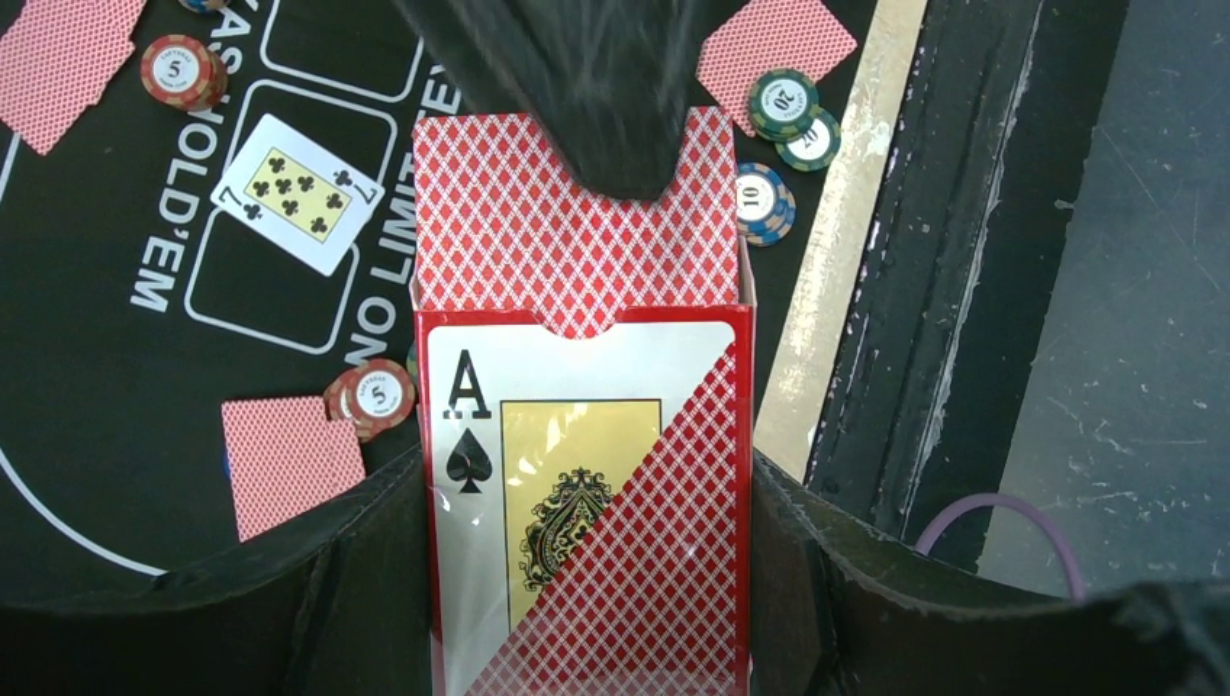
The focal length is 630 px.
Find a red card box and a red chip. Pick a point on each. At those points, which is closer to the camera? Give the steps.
Red card box: at (588, 493), depth ≈ 11.9 cm
Red chip: at (182, 70), depth ≈ 35.2 cm
Compare the depths: 11.9 < 35.2
Closer: red card box
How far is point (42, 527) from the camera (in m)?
0.37
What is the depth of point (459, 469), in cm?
12.0
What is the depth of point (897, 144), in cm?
37.1
